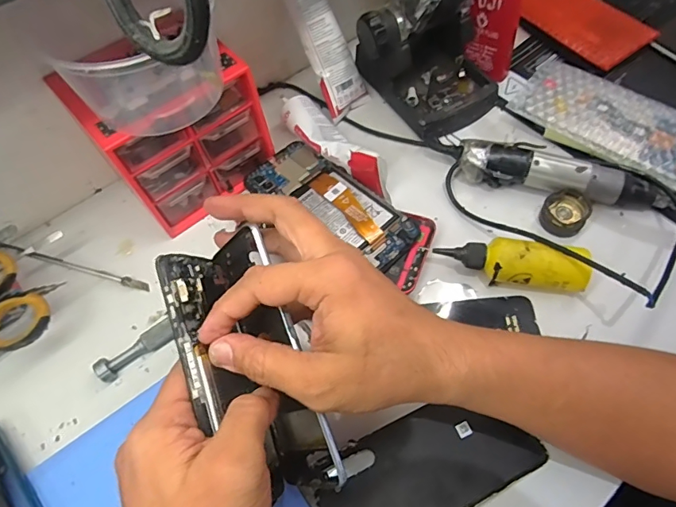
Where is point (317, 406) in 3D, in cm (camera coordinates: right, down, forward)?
(-1.0, 7.8, 23.7)

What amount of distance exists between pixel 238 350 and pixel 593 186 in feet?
1.08

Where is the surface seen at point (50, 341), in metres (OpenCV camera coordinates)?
(-0.225, 0.069, 0.380)

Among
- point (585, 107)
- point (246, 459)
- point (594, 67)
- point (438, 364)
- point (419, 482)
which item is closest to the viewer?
point (246, 459)

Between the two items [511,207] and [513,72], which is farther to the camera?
[513,72]

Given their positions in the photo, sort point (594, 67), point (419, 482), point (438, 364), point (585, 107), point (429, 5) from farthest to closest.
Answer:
point (594, 67), point (585, 107), point (429, 5), point (419, 482), point (438, 364)

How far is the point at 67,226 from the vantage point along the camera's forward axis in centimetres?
45.1

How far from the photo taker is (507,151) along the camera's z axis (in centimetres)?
41.1

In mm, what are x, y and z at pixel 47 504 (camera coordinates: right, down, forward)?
(-194, 168, 323)

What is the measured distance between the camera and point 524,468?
0.31 metres

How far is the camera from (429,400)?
25.3 cm

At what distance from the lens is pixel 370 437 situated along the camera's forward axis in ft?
1.08

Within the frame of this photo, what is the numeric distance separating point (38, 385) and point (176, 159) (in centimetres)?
20.2

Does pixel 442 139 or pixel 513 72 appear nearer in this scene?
pixel 442 139

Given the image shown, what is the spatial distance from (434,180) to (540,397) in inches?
9.70

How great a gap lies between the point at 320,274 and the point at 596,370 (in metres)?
0.17

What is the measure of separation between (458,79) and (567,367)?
13.85 inches

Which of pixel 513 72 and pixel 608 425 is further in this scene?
pixel 513 72

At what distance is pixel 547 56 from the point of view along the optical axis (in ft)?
1.67

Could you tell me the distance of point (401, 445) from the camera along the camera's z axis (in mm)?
324

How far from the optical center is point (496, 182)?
0.42 m

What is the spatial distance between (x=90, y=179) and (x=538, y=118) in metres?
0.44

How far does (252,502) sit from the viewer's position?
0.20 meters
